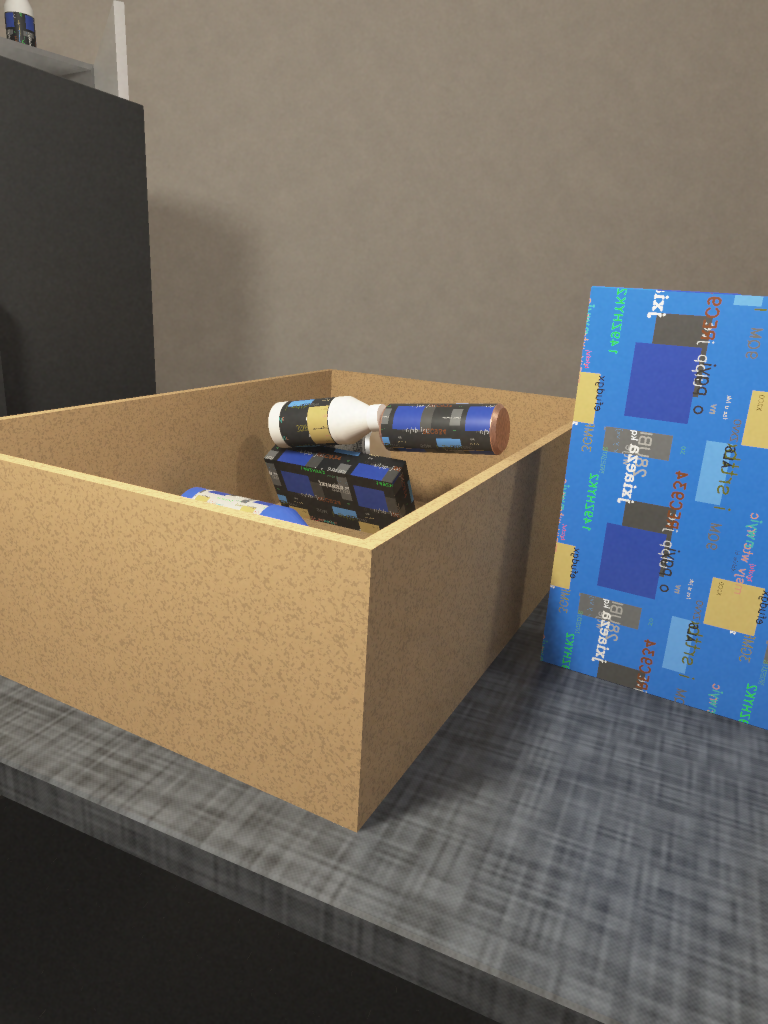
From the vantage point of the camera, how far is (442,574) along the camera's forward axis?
44.4 cm

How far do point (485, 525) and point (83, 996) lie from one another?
109.1 centimetres

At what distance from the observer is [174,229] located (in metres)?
2.719

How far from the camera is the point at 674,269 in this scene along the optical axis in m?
3.127

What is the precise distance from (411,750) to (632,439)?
0.268m

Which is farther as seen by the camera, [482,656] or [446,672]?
[482,656]

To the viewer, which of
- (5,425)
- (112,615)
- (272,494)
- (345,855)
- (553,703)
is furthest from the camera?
(272,494)

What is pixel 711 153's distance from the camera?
2998mm

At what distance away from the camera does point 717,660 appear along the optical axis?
52.3cm

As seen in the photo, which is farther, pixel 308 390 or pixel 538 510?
pixel 308 390

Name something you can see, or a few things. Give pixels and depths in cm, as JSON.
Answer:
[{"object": "bottle", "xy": [322, 421], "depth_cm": 79.5}]

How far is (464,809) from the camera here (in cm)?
42.3

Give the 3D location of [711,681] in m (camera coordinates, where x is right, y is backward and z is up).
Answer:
(0.243, -0.529, -0.126)

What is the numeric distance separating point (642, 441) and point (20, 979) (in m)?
1.250

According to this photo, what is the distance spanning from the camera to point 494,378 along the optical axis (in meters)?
3.133

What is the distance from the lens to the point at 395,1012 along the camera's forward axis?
1.104m

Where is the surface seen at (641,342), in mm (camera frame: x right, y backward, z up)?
(179, -497, 118)

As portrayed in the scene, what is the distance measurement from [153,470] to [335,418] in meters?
0.201
